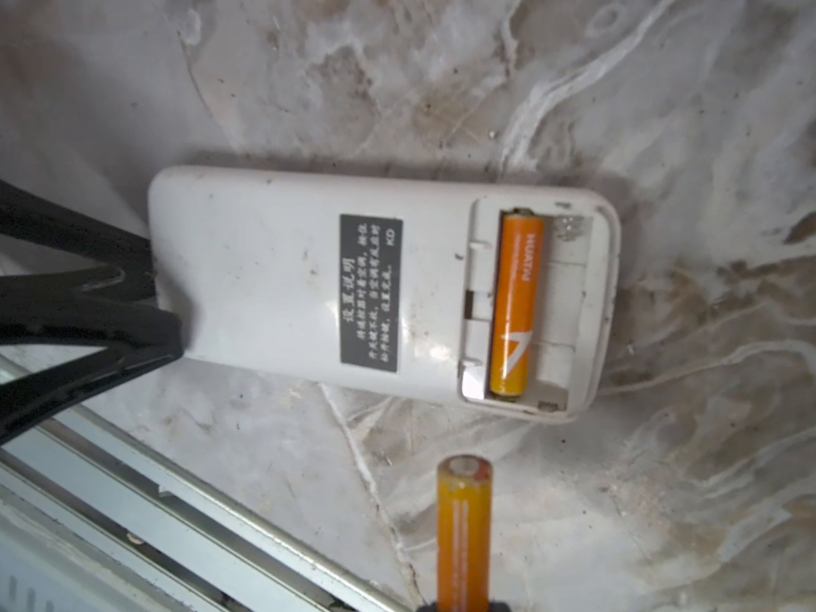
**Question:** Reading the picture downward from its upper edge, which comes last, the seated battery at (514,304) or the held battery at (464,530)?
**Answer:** The held battery

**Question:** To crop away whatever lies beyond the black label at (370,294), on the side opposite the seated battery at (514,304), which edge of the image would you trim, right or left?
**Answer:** Left

